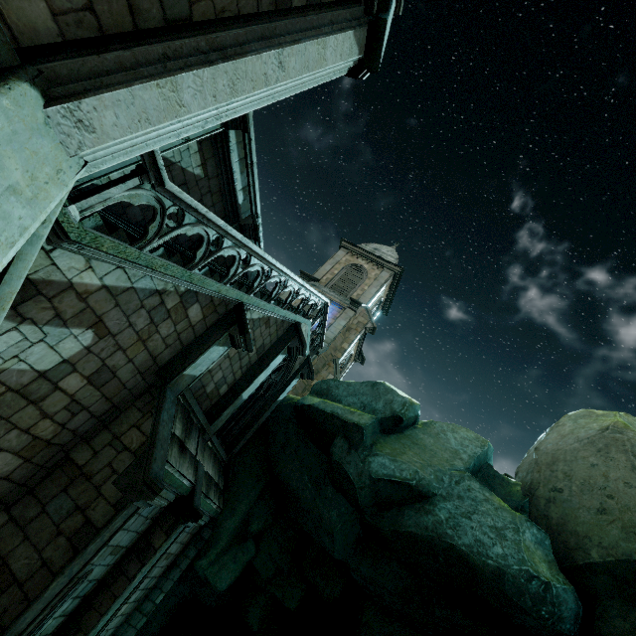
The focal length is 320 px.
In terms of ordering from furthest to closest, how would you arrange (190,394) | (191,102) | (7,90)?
(190,394)
(191,102)
(7,90)

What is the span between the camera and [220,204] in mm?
9156

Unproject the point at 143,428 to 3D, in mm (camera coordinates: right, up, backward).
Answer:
(-3226, -2050, -5883)

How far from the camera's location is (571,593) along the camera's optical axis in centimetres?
676

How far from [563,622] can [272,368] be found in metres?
9.09

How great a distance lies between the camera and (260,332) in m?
9.68

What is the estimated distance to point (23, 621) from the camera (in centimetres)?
441

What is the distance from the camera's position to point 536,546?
7.29 m

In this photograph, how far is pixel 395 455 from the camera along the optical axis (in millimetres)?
9461

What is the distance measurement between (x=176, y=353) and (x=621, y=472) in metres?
10.1

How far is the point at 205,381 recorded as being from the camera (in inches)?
329

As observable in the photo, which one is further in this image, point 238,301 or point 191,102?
point 238,301

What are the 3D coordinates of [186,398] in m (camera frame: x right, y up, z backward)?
(-2.99, -1.84, -7.22)

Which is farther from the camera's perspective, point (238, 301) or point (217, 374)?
point (217, 374)

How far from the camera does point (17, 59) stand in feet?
7.46

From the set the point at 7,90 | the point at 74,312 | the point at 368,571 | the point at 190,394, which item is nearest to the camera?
the point at 7,90

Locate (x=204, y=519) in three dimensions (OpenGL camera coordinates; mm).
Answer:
(-2800, -4951, -7824)

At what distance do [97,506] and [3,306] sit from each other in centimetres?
376

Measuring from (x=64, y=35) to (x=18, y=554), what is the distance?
21.5 ft

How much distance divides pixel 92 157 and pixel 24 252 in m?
1.10

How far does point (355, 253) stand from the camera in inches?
1030

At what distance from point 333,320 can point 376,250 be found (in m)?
10.0

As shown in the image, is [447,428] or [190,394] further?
[447,428]
